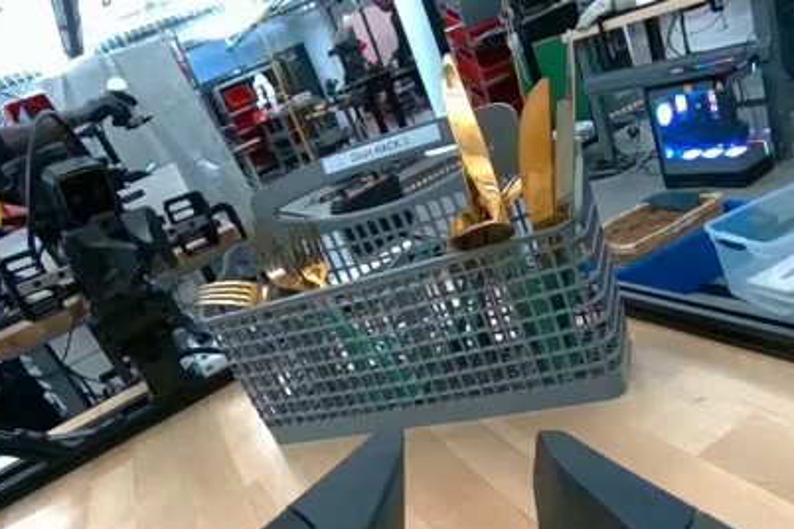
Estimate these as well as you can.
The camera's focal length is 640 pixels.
Question: Please check if the fingers are aligned to the basket located at x=443, y=336 within 5 cm. True or false?
Answer: False

Question: Would the gripper still be short of the basket located at x=443, y=336 after advancing 20 cm in the direction it points? True or false?
Answer: True

